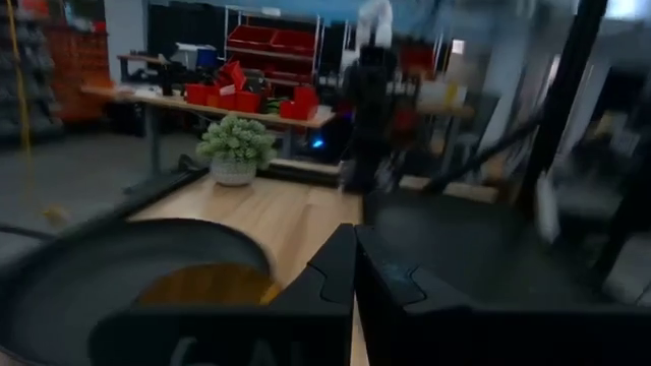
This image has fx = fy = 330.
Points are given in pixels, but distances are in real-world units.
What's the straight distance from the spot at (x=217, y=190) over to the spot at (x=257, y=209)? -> approx. 12.2 centimetres
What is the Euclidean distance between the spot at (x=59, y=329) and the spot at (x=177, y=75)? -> approx. 278.6 centimetres
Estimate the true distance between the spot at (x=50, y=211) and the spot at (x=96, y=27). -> approx. 274.6 centimetres
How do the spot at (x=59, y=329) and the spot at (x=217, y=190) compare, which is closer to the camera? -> the spot at (x=59, y=329)
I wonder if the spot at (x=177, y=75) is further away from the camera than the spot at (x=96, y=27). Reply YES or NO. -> NO
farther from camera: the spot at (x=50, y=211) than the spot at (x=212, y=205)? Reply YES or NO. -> YES
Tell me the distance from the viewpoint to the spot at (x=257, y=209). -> approx. 59.8 centimetres
